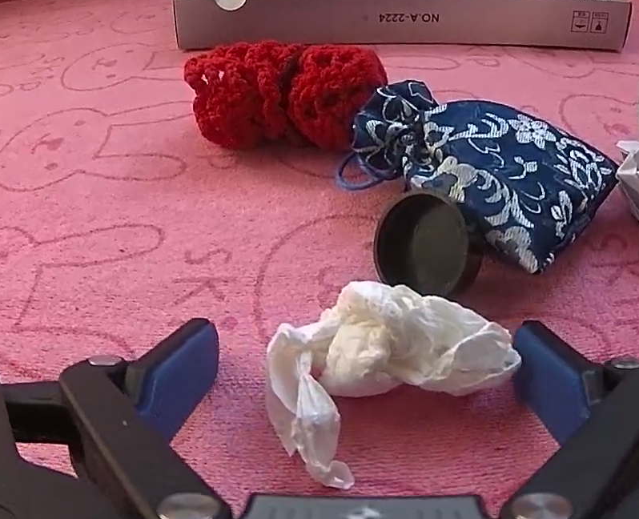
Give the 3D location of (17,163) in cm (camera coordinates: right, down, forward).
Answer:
(-14.6, -4.2, 26.0)

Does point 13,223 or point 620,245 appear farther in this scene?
point 13,223

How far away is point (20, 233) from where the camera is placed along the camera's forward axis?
0.217m

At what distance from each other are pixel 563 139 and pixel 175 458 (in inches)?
6.96

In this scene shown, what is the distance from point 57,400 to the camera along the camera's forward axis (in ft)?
0.296

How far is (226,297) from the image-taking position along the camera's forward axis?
18.8 cm

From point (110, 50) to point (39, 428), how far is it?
1.129 feet

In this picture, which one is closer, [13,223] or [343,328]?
[343,328]

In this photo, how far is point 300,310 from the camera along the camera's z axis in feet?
0.596

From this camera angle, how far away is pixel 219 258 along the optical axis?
202 mm

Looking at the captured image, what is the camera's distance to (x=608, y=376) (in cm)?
10.0

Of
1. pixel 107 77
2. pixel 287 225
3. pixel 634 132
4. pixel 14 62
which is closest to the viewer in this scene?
pixel 287 225

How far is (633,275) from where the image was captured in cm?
18.3

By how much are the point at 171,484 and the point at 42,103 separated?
30.3 centimetres

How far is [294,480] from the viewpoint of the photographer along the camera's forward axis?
137 mm

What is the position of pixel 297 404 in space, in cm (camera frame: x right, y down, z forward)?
(-0.5, 3.3, 13.3)

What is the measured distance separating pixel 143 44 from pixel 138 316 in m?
0.259

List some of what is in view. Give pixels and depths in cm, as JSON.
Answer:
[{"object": "crumpled tissue", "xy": [384, 341], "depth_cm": 13.5}]
